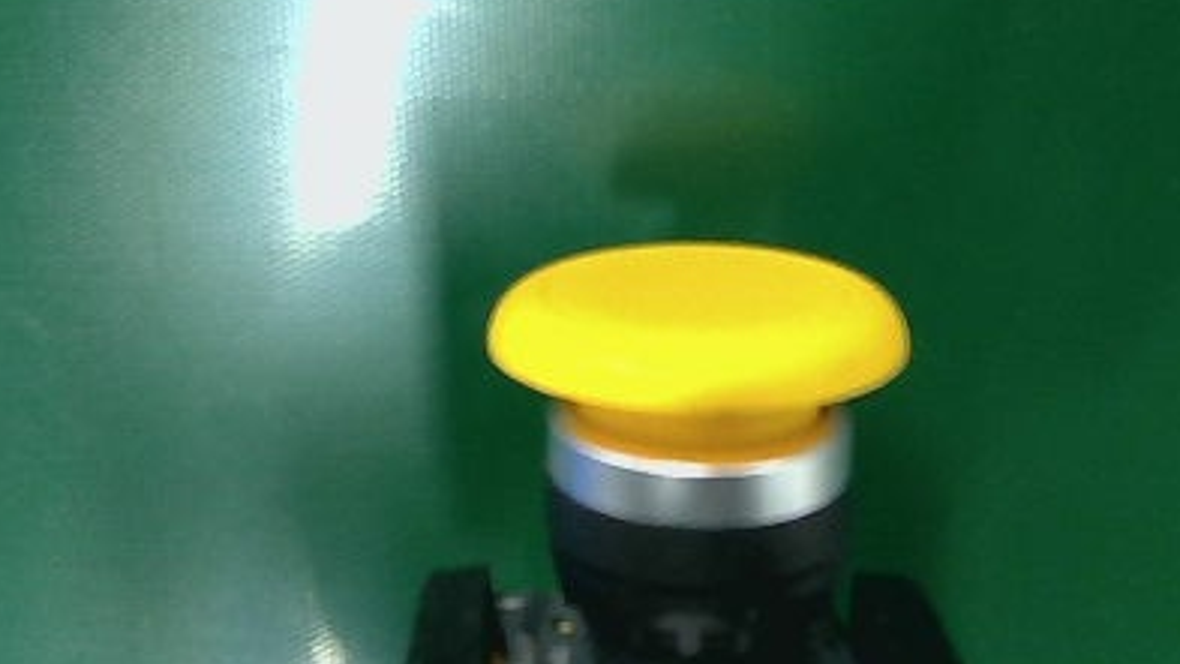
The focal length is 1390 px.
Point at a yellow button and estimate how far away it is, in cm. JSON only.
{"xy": [686, 350], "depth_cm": 13.2}
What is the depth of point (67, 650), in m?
0.188
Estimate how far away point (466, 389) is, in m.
0.179
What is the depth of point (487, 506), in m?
0.181
